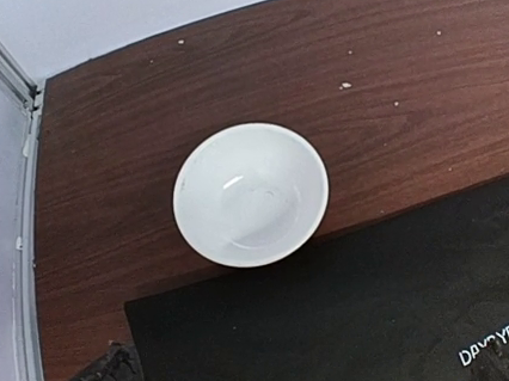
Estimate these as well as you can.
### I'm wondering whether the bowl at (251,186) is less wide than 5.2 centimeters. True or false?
false

